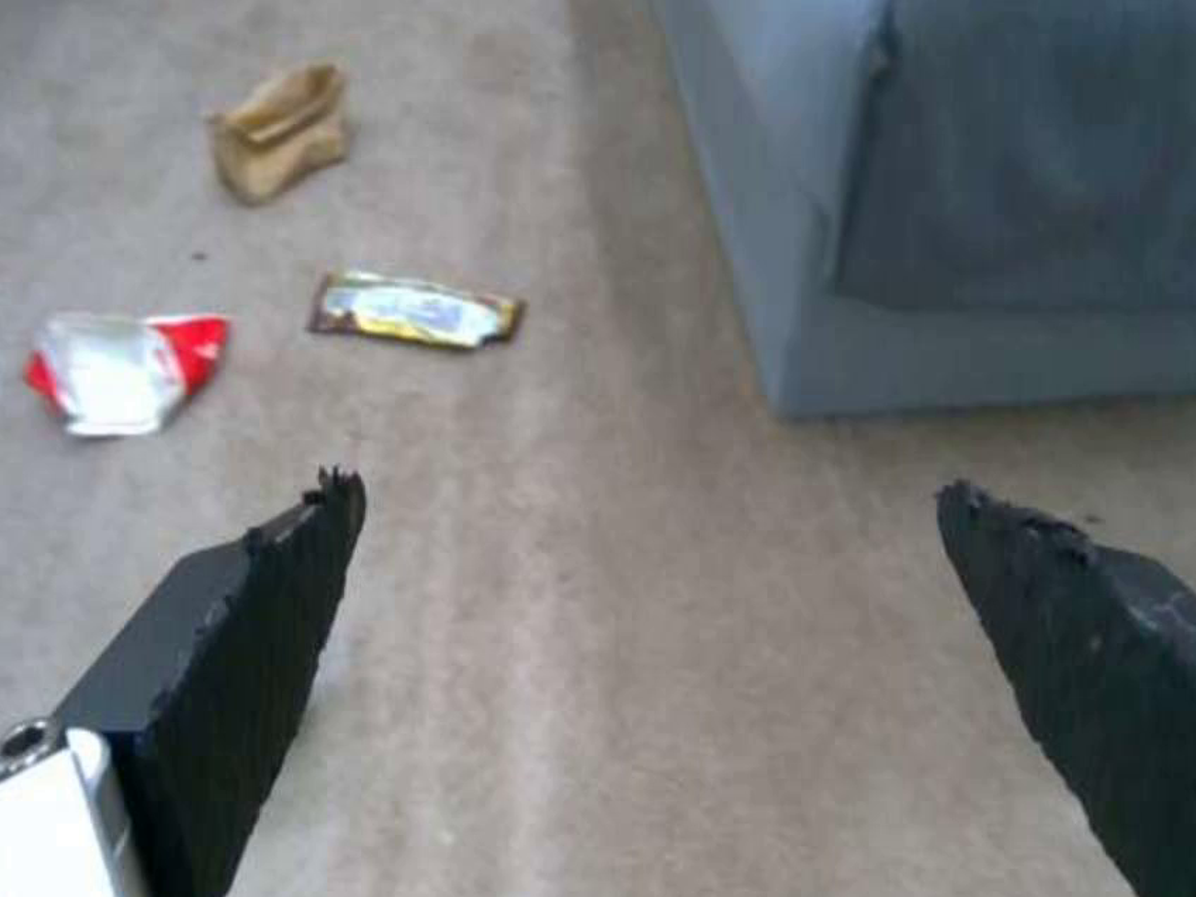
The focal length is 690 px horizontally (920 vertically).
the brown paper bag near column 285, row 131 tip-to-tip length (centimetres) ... 16.1
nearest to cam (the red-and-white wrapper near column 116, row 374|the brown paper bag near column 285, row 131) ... red-and-white wrapper
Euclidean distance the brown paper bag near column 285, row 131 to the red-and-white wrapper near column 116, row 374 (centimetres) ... 32.3
